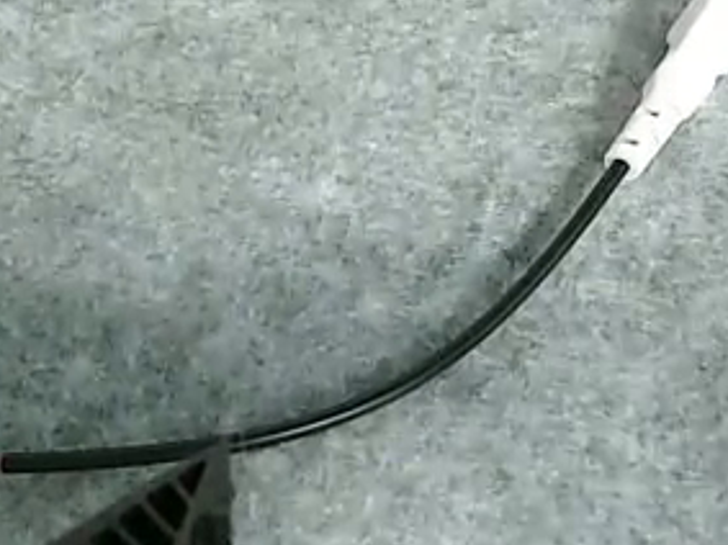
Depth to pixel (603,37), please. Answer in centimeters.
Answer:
23.7
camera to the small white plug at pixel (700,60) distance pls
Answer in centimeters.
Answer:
21.8
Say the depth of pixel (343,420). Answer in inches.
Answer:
7.7
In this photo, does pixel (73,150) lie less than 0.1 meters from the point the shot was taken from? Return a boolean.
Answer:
false
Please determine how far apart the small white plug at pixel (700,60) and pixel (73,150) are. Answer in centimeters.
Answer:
11.7
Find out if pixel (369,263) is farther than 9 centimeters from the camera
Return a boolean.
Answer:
true
